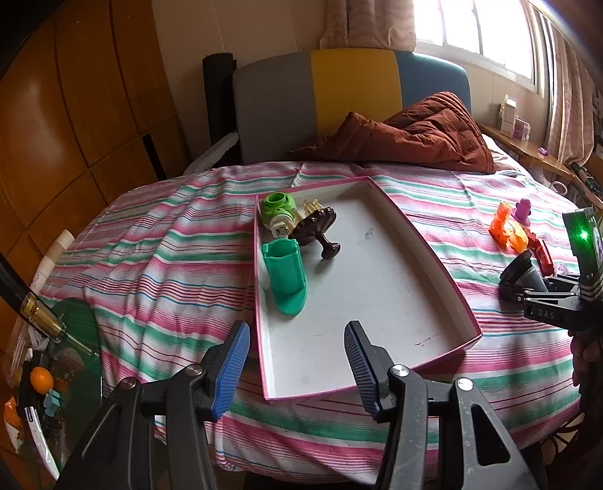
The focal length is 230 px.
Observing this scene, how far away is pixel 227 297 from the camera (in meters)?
0.26

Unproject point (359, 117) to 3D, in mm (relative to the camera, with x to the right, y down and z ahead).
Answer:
(128, -298, 392)

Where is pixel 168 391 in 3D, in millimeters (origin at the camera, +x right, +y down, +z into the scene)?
(-42, 42, 59)

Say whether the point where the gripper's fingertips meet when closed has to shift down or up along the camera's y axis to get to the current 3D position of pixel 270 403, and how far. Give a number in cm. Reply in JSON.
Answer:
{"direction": "down", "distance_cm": 8.2}

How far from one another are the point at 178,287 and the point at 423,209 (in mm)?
382

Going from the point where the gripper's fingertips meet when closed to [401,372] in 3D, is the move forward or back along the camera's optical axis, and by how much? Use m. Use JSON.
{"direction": "back", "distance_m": 0.062}

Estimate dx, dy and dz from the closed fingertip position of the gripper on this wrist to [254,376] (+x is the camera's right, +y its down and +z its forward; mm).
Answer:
(-37, 66, 55)

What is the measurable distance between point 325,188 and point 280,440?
34.0 centimetres

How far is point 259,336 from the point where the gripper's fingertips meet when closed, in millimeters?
64

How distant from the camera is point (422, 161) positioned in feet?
1.37

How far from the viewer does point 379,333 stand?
0.646ft

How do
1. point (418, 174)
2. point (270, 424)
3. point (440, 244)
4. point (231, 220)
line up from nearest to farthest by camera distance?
1. point (270, 424)
2. point (440, 244)
3. point (231, 220)
4. point (418, 174)

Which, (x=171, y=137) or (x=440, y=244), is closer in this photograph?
(x=440, y=244)

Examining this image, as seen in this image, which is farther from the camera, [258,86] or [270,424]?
[258,86]

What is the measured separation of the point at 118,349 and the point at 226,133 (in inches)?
44.21

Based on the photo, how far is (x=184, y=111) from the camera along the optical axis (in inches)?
43.47

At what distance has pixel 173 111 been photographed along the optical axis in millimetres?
1066

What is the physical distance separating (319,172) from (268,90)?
70.6 cm

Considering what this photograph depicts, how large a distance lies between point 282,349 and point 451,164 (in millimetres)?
523

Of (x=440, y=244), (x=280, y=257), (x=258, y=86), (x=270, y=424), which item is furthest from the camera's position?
(x=258, y=86)

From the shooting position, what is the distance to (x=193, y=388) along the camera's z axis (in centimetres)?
6.4

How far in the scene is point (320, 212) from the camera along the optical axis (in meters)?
0.24

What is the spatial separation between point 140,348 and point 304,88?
40.87 inches

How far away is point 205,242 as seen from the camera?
0.34 metres

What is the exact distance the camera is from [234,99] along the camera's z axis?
85.8 cm

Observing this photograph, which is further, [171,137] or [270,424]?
[171,137]

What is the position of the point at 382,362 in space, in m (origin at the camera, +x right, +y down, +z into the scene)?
(0.032, 0.037, 0.077)
